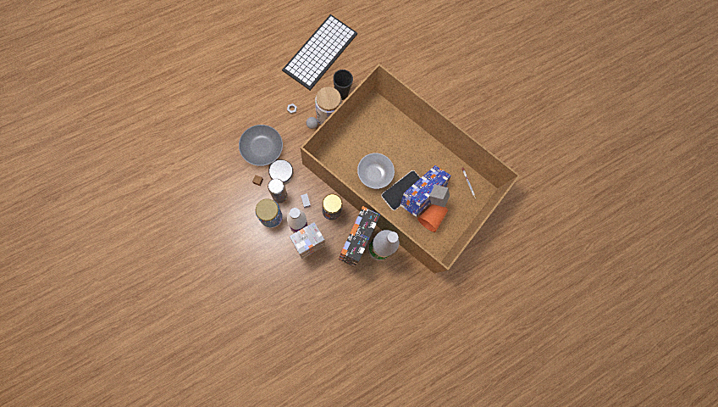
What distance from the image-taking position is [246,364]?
1370mm

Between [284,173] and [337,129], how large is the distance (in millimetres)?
259

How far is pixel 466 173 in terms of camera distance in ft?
5.156

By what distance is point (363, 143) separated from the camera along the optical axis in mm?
1563

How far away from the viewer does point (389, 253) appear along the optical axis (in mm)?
1293

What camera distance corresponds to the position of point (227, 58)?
5.227 ft

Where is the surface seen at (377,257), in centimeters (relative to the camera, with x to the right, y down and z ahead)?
(5.9, 17.5, 140.2)

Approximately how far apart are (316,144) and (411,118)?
0.376 m

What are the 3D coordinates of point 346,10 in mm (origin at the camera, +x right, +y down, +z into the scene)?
(-48, -753, 1680)

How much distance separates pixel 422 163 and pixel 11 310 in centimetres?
142.0

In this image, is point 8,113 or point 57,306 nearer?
point 57,306

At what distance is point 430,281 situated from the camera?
147.7 cm

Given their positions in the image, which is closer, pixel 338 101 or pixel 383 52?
pixel 338 101

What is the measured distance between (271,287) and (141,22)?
1.092 metres

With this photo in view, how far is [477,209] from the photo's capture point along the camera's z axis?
1.545m

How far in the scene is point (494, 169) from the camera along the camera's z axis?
147.7 cm

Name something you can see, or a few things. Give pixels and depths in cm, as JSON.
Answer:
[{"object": "bowl", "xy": [260, 145], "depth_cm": 152.7}, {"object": "cup", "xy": [433, 217], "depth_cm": 144.8}, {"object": "phone", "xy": [398, 190], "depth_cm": 152.7}, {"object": "bottle", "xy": [296, 220], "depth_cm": 128.8}]

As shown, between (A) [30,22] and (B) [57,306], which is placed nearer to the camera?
(B) [57,306]
